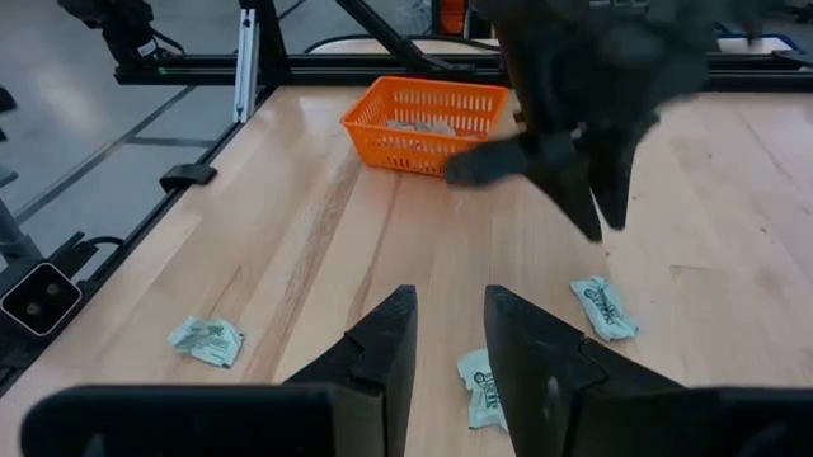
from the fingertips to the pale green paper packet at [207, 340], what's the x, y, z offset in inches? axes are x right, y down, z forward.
[-6.2, 2.3, 7.3]

